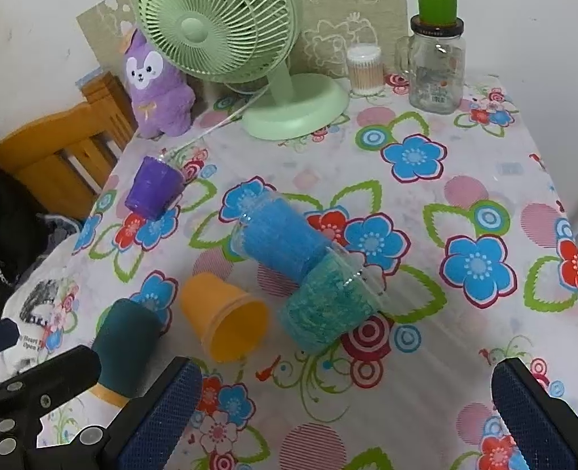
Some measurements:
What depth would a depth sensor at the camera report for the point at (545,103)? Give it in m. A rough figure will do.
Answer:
0.52 metres.
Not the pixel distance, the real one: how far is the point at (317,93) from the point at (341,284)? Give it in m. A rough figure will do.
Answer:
0.37 metres.
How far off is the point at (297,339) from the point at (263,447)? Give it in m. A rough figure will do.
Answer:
0.11 metres.
